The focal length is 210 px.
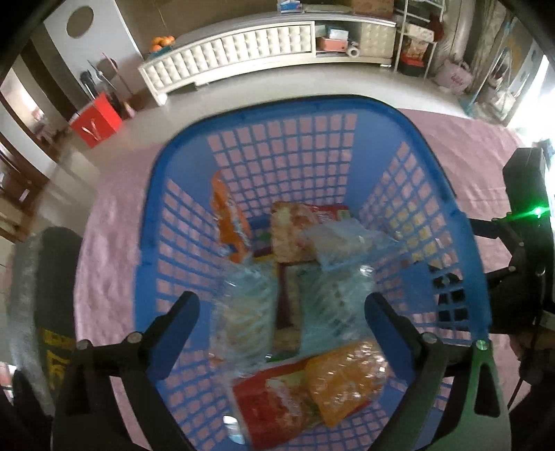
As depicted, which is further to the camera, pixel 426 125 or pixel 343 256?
pixel 426 125

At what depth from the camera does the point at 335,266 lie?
0.476 ft

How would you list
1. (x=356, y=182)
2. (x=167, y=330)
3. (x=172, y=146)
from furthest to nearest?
(x=356, y=182)
(x=172, y=146)
(x=167, y=330)

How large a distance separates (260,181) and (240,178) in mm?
18

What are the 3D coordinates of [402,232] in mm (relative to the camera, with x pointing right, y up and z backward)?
(90, 0, -140)

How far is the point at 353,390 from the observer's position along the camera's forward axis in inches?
4.83

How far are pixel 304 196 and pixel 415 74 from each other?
66.41 inches

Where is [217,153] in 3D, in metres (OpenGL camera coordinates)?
(-0.047, 0.059, -0.147)

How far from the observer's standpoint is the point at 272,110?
0.408 feet

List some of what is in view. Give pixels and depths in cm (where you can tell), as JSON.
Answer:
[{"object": "pink quilted cloth", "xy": [461, 139]}, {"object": "red pouch", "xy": [278, 406], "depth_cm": 11.1}, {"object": "blue lattice basket", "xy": [288, 149], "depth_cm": 15.5}, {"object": "orange sachet", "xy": [231, 226], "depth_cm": 15.5}, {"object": "translucent orange bag", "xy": [343, 378], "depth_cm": 12.6}, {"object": "red-and-cream packet", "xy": [295, 232], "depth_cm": 19.7}]

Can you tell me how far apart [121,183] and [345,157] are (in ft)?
1.167

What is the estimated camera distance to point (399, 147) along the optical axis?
12.0 centimetres

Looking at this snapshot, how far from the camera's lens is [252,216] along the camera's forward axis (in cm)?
22.3

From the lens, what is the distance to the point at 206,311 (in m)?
0.139

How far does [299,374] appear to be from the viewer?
12.9cm

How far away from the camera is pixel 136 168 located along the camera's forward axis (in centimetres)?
29.6

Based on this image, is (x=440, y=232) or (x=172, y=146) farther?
(x=172, y=146)

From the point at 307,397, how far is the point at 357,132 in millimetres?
200
